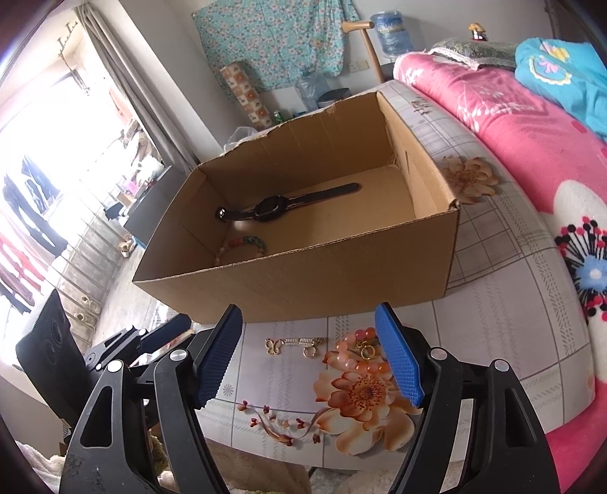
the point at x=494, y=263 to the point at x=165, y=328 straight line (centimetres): 28.5
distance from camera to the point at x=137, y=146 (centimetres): 148.5
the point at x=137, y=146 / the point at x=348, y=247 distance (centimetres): 220.8
